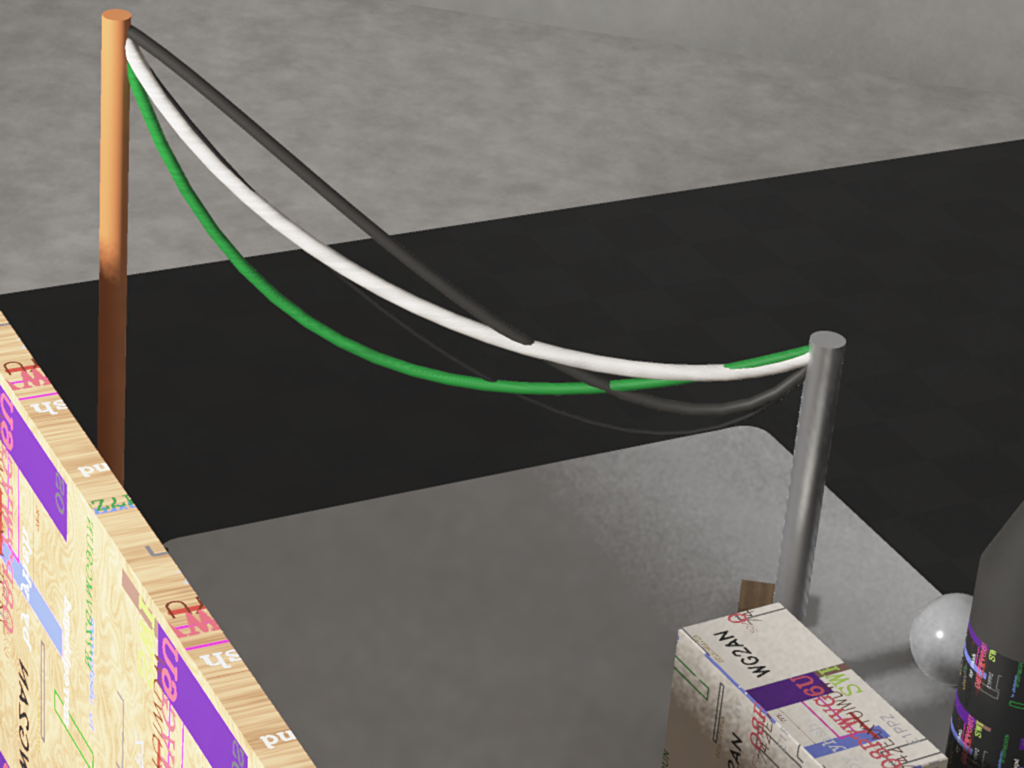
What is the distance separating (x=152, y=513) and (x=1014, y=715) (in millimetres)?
613

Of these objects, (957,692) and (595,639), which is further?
(595,639)

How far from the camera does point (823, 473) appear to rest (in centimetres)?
179.4

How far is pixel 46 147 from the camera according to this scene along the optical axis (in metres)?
4.370

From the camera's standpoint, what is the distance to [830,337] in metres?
1.761

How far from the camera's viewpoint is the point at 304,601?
6.315ft

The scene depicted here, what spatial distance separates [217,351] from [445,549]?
0.297 metres

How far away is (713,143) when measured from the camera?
455.3cm

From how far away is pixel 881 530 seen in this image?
2056 millimetres

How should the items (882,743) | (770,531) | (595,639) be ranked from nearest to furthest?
(882,743), (595,639), (770,531)

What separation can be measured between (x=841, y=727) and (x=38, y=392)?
0.477m

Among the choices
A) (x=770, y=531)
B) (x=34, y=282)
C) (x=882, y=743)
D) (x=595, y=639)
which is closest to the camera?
(x=882, y=743)

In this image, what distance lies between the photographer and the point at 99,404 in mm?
1843

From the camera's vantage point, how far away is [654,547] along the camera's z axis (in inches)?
79.15

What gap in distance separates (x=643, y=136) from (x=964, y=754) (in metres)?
2.906

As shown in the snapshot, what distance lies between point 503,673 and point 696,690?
6.55 inches

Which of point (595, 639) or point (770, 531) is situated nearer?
point (595, 639)

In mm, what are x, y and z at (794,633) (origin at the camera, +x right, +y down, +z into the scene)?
(161, 142, 1756)

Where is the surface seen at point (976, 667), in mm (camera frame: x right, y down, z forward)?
(253, 154, 1680)

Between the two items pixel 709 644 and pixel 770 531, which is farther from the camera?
pixel 770 531

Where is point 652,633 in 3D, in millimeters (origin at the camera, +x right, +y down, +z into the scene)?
(87, 155, 1923)

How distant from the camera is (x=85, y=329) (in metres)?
2.212

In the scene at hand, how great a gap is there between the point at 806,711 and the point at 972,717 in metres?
0.091
